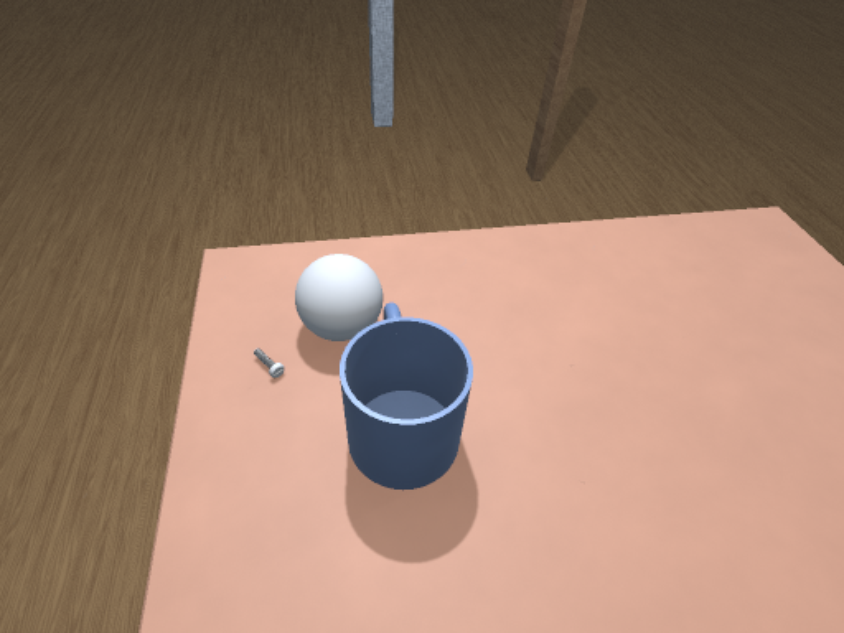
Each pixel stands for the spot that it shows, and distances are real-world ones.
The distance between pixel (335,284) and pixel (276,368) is 7.6 cm.
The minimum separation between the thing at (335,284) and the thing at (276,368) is 3.2 cm.
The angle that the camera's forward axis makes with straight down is 43 deg.
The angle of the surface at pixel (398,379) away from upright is 0 deg.
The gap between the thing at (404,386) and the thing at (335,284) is 1.2 cm.
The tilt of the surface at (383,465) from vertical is 0 deg.
